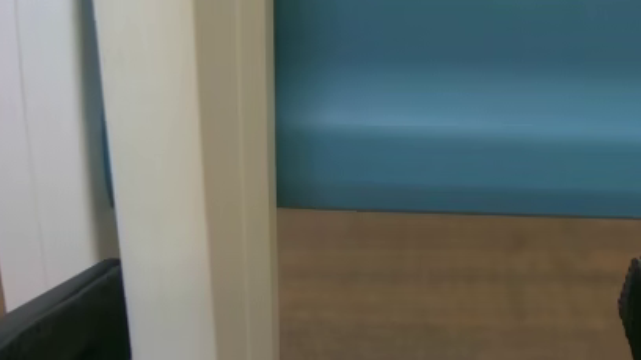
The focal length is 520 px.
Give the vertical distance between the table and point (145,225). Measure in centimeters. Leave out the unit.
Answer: 23.4
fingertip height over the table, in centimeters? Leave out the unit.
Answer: 21.1
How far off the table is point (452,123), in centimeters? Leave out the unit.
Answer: 22.9
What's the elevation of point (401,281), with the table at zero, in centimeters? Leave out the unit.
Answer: 0.0
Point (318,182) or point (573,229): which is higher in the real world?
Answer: point (318,182)
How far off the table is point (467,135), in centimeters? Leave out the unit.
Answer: 22.7
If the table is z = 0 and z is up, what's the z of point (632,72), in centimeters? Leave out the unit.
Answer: 24.1
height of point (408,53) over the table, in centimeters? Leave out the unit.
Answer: 24.4
